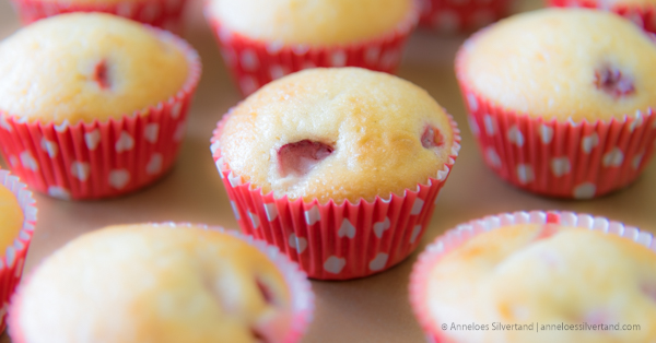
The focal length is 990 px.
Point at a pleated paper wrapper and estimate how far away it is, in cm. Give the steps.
Position in the image: (335, 223)
Opposite edges: (236, 216), (424, 227)
Span in pixels = sqrt((424 - 236)**2 + (227 - 216)**2) = 188 px
Real span ~ 5.5 cm
Depth = focal length * real span / span in pixels = 990 * 5.5 / 188 = 29.0 cm
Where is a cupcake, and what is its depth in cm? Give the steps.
Position in the image: (336, 168)
Opposite edges: (218, 166), (452, 166)
Span in pixels = 452 - 218 = 234 px
Real span ~ 6.8 cm
Depth = focal length * real span / span in pixels = 990 * 6.8 / 234 = 28.8 cm
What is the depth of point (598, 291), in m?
0.235
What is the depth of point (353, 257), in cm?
29.5
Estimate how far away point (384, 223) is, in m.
0.287
